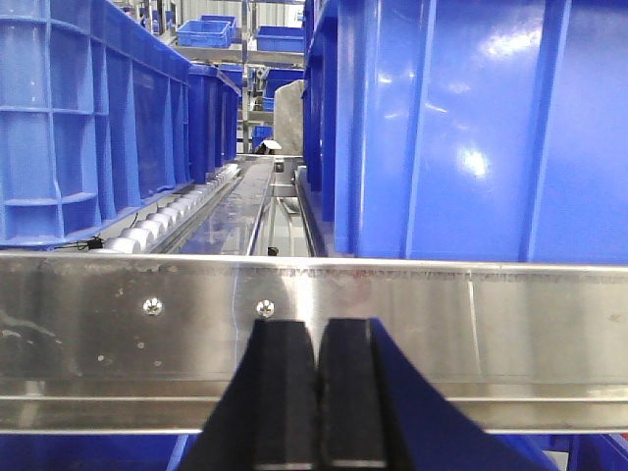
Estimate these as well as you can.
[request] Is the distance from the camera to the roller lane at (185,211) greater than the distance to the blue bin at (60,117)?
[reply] yes
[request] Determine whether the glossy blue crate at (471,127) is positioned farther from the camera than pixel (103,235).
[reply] no
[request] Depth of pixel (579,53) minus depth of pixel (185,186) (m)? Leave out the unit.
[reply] -0.43
